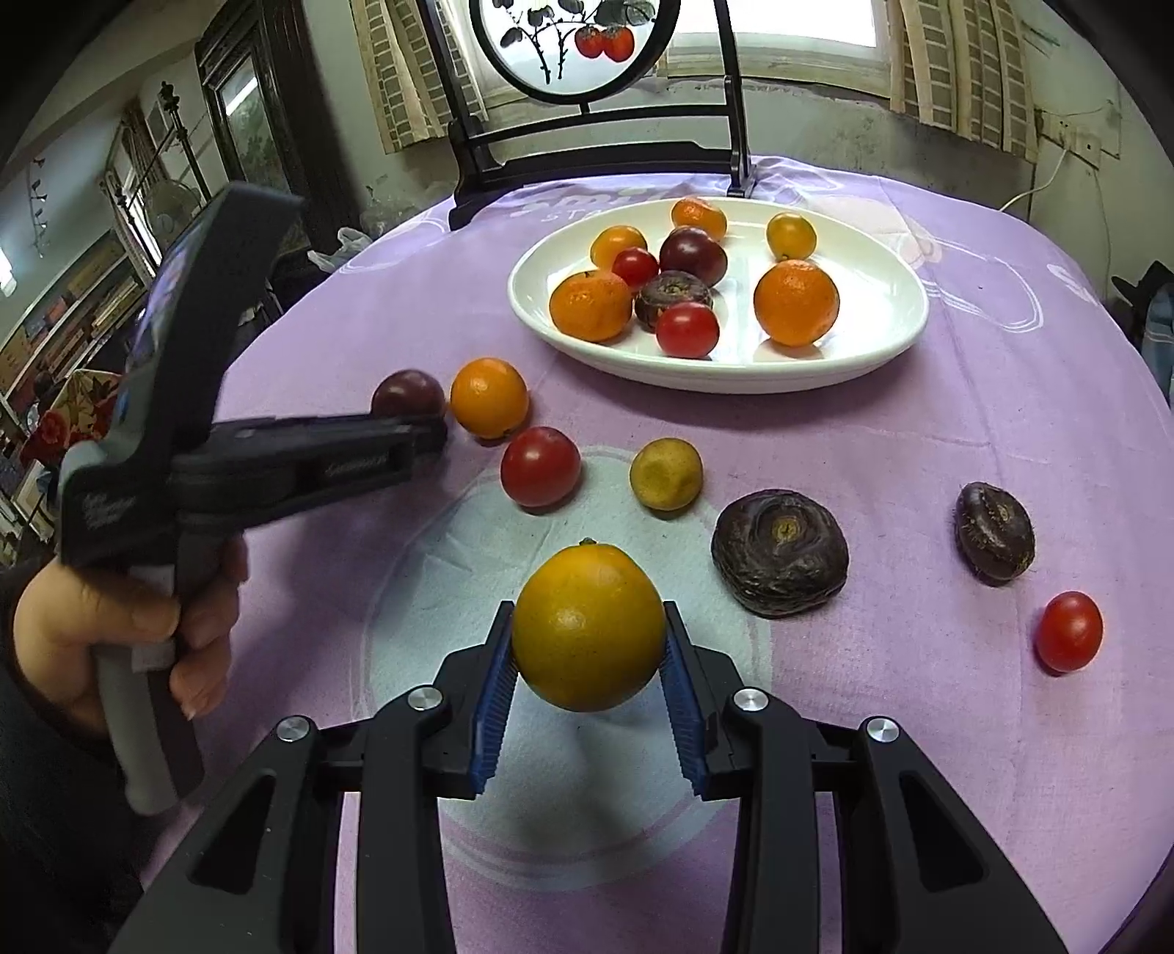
Roughly where is the plum relative to the camera, in centimeters? Use x right, y down, z forward for the axes and give x, y, z.
Answer: (-8.8, -5.2, 20.3)
Camera-frame coordinates of the yellow-orange citrus (x right, y down, z forward), in centimeters?
Answer: (-0.1, 2.9, 9.4)
